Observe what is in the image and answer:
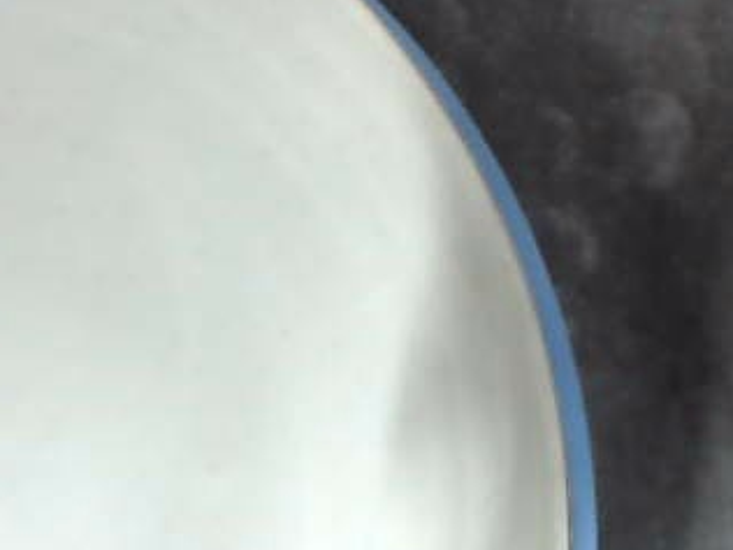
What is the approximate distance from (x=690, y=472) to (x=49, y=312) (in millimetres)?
110

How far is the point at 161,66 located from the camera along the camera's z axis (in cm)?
17.2

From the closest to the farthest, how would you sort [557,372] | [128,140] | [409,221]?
[557,372], [409,221], [128,140]

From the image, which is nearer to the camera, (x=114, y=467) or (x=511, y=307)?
(x=511, y=307)

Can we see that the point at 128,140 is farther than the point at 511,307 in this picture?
Yes

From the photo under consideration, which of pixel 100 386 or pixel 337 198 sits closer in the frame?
pixel 337 198

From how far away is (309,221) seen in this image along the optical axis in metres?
0.163

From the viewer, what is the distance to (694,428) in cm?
14.8

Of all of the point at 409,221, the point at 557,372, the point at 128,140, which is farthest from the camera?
the point at 128,140

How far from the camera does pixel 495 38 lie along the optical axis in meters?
0.162

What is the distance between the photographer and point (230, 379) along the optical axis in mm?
174

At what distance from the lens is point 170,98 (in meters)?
0.173

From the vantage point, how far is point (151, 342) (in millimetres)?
181

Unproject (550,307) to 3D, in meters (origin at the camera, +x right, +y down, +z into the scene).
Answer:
(0.023, 0.004, 0.131)

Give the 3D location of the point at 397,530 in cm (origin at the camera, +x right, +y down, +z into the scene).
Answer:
(0.5, 3.9, 15.8)

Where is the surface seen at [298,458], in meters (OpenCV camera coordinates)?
(-0.011, 0.029, 0.167)

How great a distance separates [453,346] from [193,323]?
0.162 ft

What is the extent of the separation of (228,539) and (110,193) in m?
0.060

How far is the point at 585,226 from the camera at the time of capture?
6.12 inches

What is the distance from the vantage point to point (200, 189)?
0.568ft

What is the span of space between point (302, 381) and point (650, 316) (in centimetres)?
5.5

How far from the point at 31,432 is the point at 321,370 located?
0.058 meters
